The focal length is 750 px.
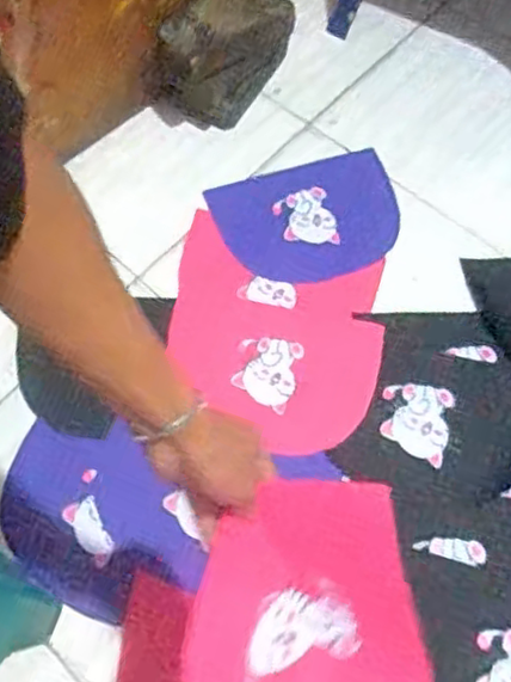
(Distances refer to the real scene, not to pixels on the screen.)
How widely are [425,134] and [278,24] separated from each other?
0.38 meters

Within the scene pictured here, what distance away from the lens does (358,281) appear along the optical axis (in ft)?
3.70

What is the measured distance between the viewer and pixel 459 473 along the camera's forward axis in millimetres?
1028

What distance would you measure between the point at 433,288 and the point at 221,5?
0.53 m

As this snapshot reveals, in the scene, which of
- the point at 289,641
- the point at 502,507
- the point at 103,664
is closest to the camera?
the point at 289,641

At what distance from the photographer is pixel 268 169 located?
49.02 inches

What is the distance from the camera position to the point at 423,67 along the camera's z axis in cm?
133.2

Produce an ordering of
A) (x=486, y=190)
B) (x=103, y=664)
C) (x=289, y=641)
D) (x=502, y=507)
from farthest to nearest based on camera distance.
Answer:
(x=486, y=190)
(x=502, y=507)
(x=103, y=664)
(x=289, y=641)

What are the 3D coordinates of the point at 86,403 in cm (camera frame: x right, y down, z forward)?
(-22.7, 7.8, 100.7)

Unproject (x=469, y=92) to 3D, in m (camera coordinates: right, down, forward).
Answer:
(0.380, -0.447, 1.329)

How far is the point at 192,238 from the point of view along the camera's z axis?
112.9 centimetres

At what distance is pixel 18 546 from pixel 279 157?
0.72 meters

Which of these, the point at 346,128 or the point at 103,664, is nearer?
the point at 103,664

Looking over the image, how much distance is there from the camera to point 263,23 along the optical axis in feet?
3.58

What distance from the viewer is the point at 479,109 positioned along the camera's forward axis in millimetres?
1331

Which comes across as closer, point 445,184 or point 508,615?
point 508,615

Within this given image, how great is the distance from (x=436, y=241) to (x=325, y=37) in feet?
1.53

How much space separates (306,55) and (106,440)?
2.616 ft

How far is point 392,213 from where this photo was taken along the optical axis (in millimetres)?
1172

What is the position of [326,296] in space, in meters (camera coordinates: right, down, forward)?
(0.100, -0.071, 1.108)

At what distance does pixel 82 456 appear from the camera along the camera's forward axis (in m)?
0.99

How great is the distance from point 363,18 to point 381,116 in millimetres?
190

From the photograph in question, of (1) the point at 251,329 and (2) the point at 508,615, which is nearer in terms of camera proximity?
(2) the point at 508,615
